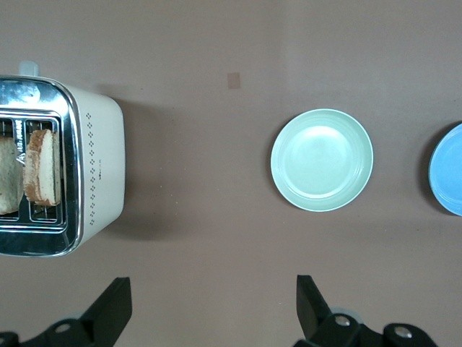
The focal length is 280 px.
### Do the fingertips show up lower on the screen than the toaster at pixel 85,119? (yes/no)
yes

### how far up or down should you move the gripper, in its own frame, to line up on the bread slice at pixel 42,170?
up by 0.054 meters

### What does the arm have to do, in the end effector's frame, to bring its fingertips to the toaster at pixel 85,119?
left by 0.197 meters, up by 0.122 meters, forward by 0.237 meters

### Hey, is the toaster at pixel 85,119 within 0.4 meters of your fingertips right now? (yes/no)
yes

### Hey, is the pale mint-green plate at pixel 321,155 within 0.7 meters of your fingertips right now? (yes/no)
yes

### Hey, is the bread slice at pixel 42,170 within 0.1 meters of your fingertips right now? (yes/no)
no

